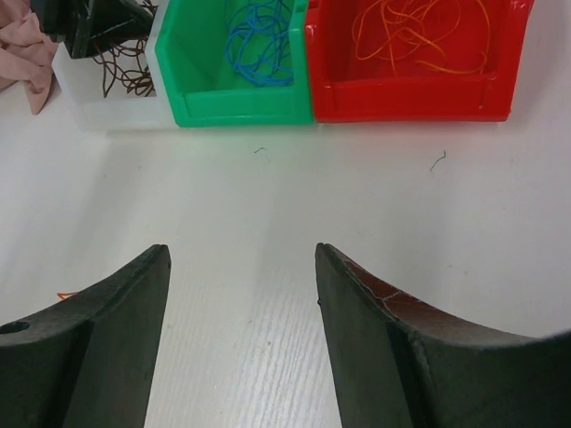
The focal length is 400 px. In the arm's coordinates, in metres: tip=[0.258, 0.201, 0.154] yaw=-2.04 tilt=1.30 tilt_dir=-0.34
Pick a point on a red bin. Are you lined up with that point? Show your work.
Red bin: pixel (373, 89)
Going straight down, the gripper lands at: (333, 303)
Offset right in the picture ≈ 0.048 m
Offset up in the picture ≈ 0.129 m
Picture right, in the arm's axes = (cos(yaw), sin(yaw)) = (cos(-2.04), sin(-2.04)) = (-0.452, -0.892)
Picture up, in the arm's axes = (-sin(yaw), cos(yaw)) = (0.892, -0.452)
Move = offset right × picture right + offset up × picture up = 0.048 × (-0.452, -0.892) + 0.129 × (0.892, -0.452) = (0.093, -0.101) m
Goal = tip + move = (0.258, 0.201) + (0.093, -0.101) = (0.351, 0.100) m
Length of the move = √(0.093² + (-0.101)²) = 0.137 m
Lined up (within 0.02 m)? 0.137 ≥ 0.02, so no
